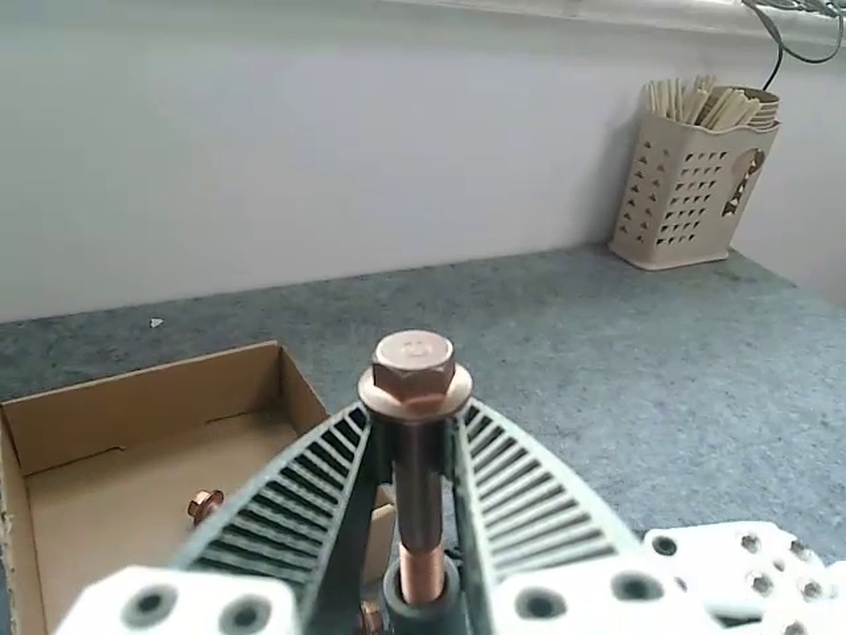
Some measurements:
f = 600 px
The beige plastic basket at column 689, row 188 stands 15.0 cm high.
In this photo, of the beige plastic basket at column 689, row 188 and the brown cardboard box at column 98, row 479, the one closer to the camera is the brown cardboard box.
